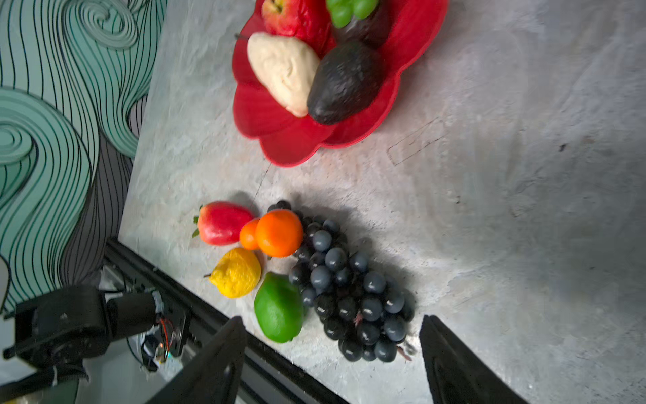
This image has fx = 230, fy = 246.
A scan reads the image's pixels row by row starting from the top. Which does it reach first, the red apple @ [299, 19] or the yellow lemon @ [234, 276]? the red apple
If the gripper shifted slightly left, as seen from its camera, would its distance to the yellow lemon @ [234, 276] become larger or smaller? smaller
